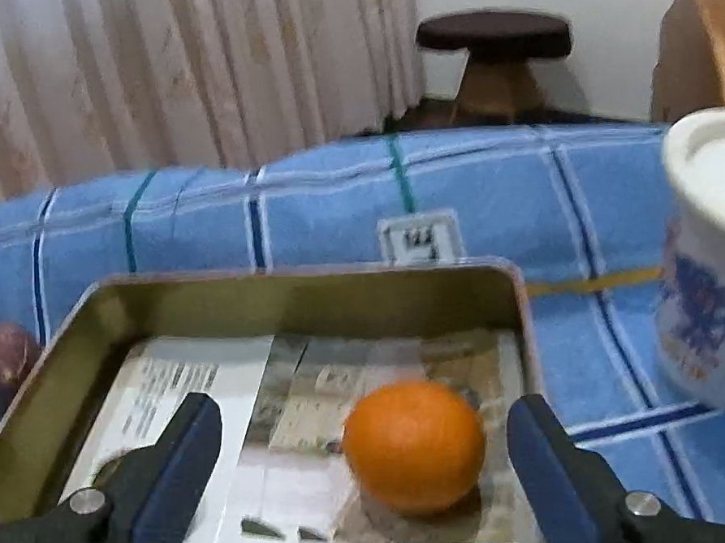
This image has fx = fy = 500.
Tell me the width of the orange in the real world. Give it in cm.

4 cm.

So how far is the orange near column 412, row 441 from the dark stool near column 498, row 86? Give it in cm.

186 cm.

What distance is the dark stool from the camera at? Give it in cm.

177 cm.

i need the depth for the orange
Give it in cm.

14 cm.

